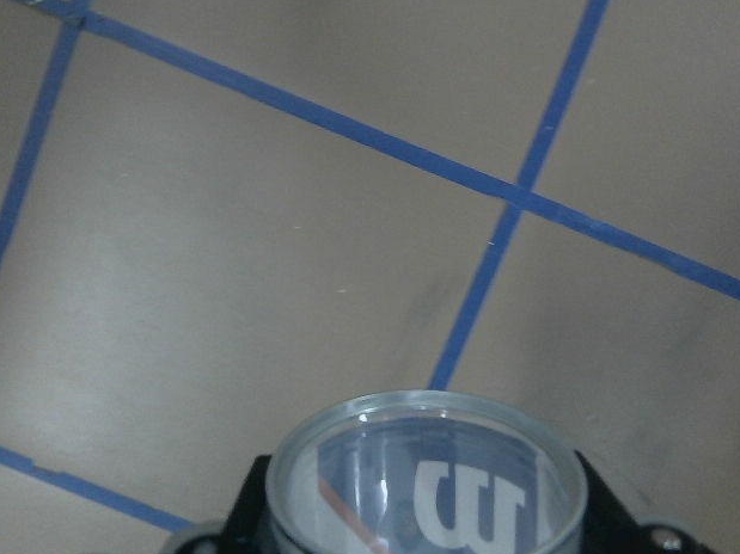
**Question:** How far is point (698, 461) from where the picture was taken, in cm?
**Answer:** Around 30.5 centimetres.

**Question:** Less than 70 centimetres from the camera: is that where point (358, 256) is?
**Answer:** yes

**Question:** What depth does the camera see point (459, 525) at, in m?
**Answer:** Close to 0.180 metres.

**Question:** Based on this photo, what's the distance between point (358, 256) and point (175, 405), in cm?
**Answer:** About 12.9 centimetres.

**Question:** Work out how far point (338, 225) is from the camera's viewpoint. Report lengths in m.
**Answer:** About 0.293 metres.

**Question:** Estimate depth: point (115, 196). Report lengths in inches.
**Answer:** Looks like 11.5 inches.

